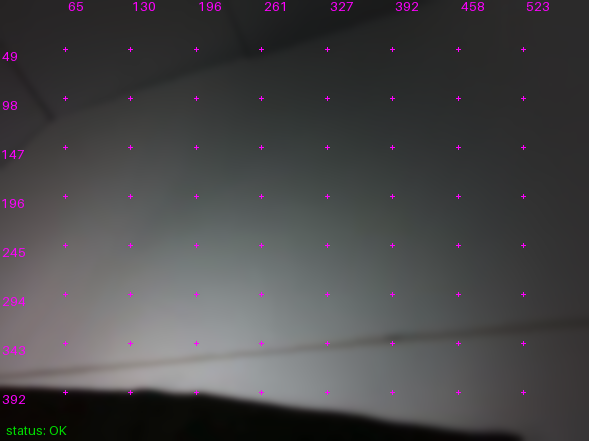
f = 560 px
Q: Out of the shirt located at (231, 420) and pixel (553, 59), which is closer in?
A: The shirt located at (231, 420)
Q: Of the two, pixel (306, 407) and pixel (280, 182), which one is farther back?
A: Pixel (280, 182)
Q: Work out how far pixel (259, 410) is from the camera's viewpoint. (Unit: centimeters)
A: 33 cm
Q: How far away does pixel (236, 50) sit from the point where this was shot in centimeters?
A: 89 cm
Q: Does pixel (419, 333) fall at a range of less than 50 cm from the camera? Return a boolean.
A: True
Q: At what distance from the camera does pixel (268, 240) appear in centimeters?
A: 46 cm
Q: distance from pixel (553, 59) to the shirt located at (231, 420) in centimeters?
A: 42 cm
